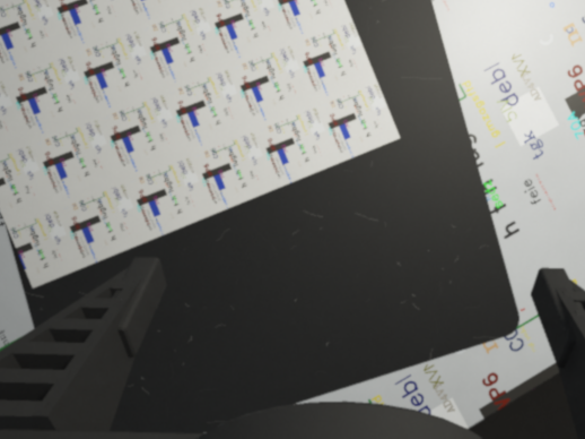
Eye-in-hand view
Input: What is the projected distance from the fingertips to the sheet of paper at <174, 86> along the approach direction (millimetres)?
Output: 236 mm
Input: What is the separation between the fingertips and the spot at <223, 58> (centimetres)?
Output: 27.4 cm
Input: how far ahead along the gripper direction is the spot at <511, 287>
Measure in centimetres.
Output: 16.6 cm
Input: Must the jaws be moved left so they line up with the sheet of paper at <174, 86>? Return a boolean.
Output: True
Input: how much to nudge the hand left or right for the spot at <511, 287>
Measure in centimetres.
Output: 12.5 cm to the right
